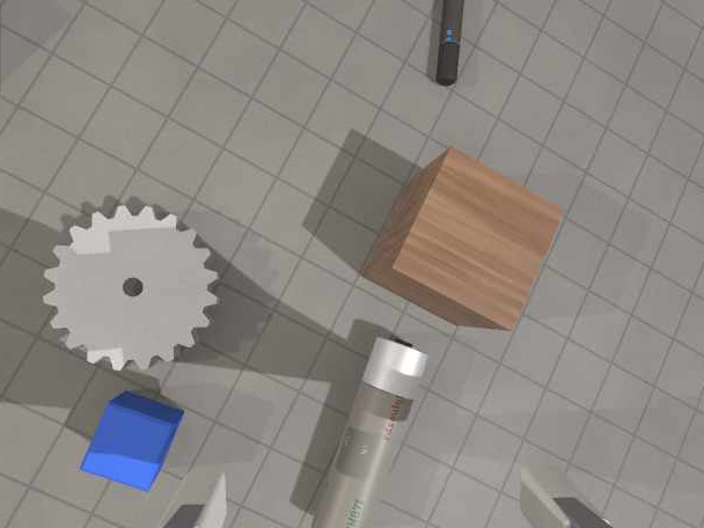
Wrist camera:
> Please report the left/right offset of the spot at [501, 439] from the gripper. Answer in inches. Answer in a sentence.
Seen from the wrist camera, the spot at [501, 439] is offset from the fingertips by 2.1 inches to the right.
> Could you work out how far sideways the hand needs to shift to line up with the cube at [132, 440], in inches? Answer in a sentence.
The lateral move that lines the hand up with the cube at [132, 440] is 2.6 inches to the left.
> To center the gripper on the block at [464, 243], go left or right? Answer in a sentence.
With respect to the fingers, the block at [464, 243] is located on the right.
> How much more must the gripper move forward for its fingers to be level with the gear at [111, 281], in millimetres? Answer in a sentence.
Only counting the approach direction, the gear at [111, 281] is forward of the fingertip plane by 31 millimetres.
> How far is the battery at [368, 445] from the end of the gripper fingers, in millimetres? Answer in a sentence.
The gap between the jaw tips and the battery at [368, 445] is about 29 millimetres.
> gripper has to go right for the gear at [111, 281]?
no
